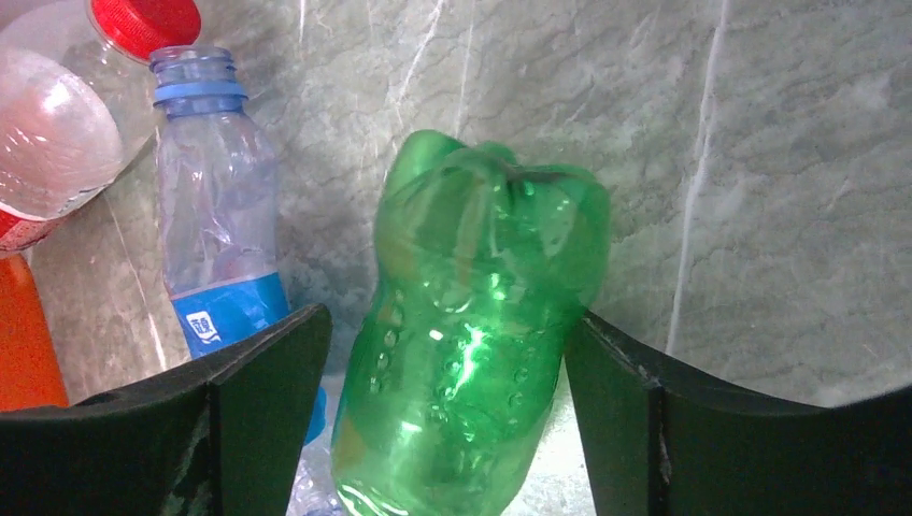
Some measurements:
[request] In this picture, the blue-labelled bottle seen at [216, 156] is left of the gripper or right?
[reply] Left.
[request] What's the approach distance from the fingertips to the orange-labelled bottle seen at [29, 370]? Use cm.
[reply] Approx. 5 centimeters.
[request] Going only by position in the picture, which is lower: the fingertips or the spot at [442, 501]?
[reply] The spot at [442, 501].
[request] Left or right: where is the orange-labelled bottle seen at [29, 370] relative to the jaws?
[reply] Left.
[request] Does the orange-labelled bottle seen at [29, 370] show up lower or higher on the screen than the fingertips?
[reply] Lower.
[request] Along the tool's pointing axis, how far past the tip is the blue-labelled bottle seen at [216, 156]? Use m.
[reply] Approx. 0.06 meters.
